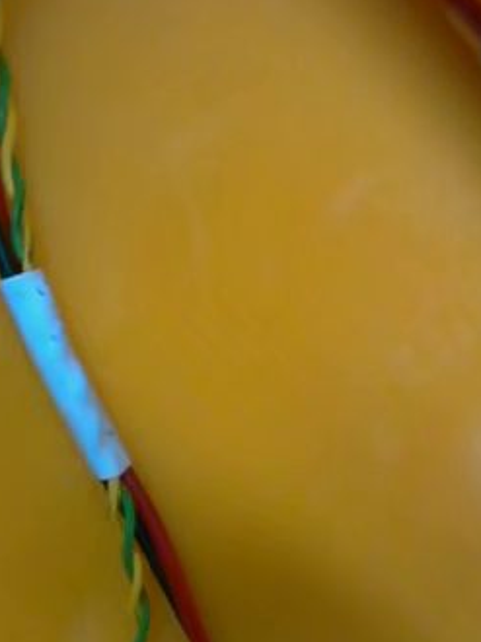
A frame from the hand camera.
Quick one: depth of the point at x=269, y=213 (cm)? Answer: 8.4
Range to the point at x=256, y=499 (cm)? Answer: 8.8
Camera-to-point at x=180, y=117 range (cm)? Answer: 8.3
